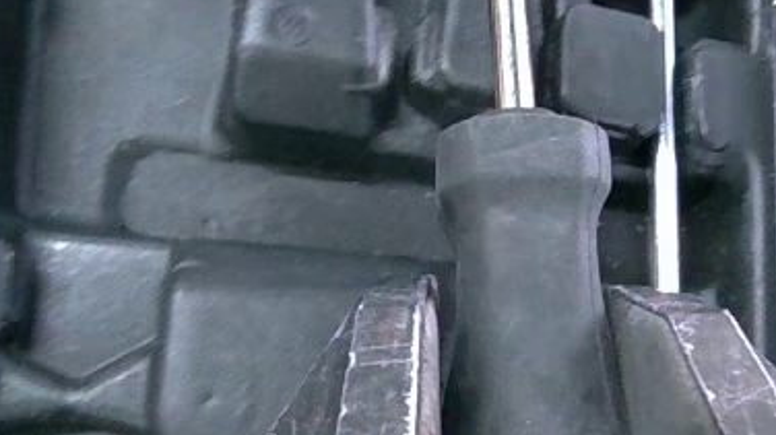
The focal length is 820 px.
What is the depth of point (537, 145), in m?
0.093
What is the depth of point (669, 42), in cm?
13.7
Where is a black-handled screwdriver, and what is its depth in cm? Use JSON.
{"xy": [533, 423], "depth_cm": 8.5}
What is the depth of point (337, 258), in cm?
11.9
